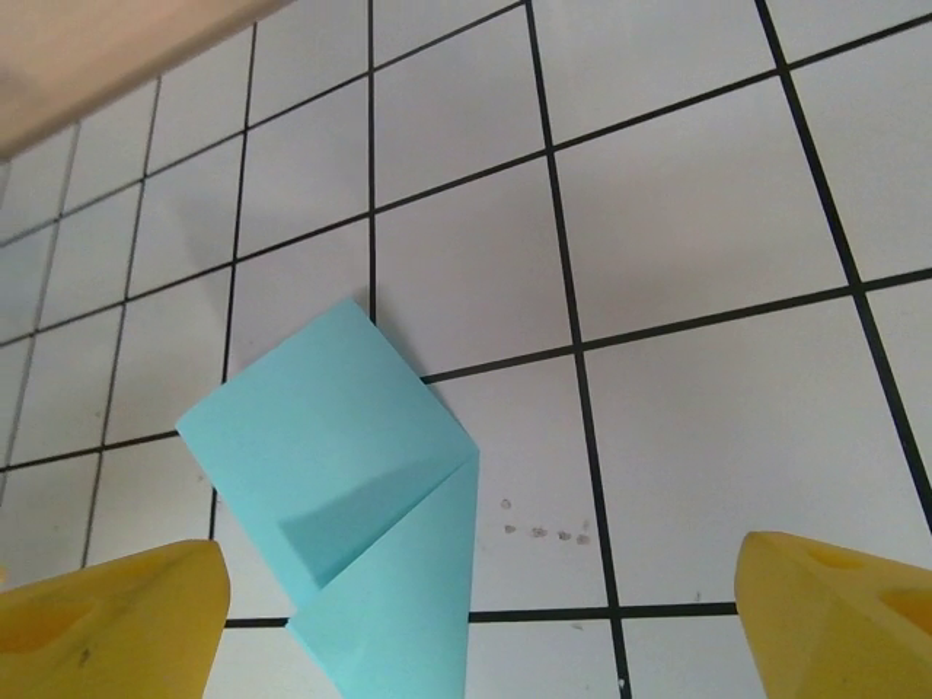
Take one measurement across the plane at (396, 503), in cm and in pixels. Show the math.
True size ≈ 9.7 cm
Edges: (273, 572), (478, 458)
Size in the image = √((478 - 273)² + (572 - 458)²) = 235 px
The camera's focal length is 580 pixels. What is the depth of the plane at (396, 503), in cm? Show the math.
Depth = focal length × true size / size in the image = 580 × 9.7 / 235 = 23.9 cm
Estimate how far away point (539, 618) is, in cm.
21.2
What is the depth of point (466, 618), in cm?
22.4
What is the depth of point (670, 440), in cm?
21.0
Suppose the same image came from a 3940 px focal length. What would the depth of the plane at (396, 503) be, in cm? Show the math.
Depth = focal length × true size / size in the image = 3940 × 9.7 / 235 = 162.6 cm
